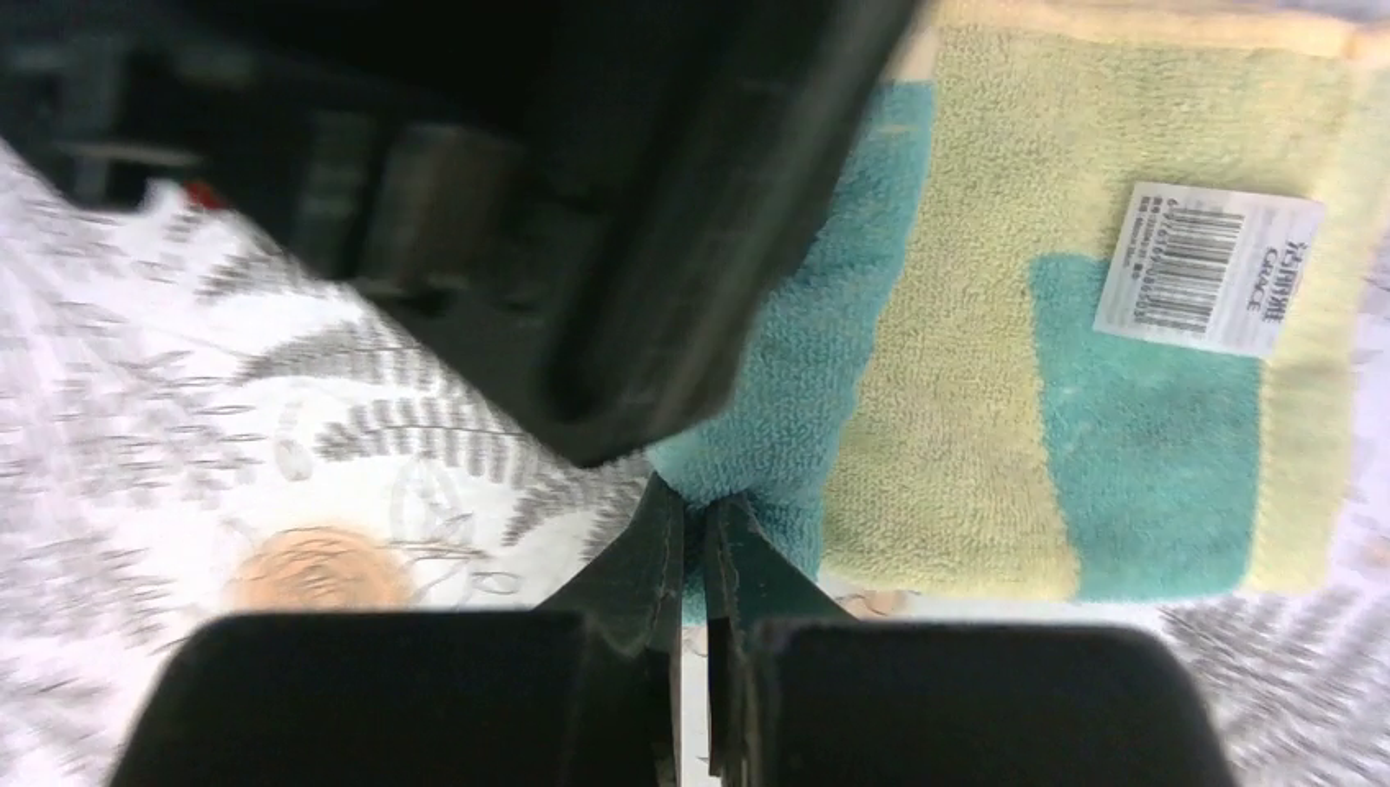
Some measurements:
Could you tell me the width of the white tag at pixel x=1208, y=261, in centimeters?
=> 4 cm wide.
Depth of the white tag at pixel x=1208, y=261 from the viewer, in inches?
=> I'd say 6 in.
